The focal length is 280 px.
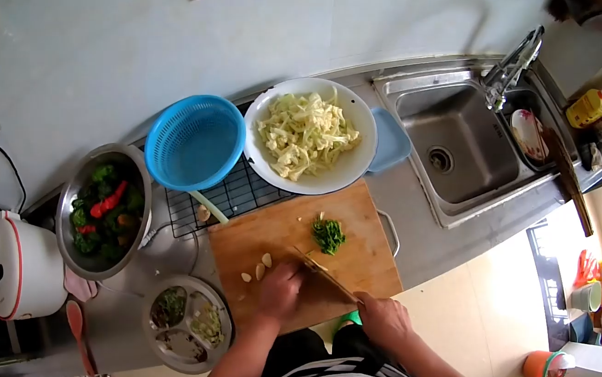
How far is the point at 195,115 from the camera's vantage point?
0.611 metres

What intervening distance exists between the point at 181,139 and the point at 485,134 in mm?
929

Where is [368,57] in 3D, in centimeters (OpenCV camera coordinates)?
(16.9, -33.8, 65.6)

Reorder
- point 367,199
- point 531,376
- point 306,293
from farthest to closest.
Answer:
point 531,376
point 367,199
point 306,293

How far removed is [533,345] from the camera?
1316 millimetres

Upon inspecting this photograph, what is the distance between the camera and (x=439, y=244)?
580 mm

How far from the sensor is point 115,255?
0.469 m

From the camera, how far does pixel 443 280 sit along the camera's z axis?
127.5cm

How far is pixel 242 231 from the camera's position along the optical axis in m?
0.569

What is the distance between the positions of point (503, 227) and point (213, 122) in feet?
2.529

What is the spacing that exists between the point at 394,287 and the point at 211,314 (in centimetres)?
38.9

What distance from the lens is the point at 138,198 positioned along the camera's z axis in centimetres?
51.3

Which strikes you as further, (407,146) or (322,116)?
(407,146)

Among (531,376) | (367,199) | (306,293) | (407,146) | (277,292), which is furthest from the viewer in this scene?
(531,376)

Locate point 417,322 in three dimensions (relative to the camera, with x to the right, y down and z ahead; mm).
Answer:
(593, 660, 1226)

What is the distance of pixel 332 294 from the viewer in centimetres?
53.1

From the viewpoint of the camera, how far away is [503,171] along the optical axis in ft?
2.572

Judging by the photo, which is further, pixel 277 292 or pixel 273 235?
pixel 273 235

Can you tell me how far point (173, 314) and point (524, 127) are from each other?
4.187ft

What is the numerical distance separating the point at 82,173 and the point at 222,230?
0.357 meters

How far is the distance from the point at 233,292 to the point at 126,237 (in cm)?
25.2

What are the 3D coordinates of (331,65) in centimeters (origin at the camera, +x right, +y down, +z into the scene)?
(7.2, -30.1, 64.1)
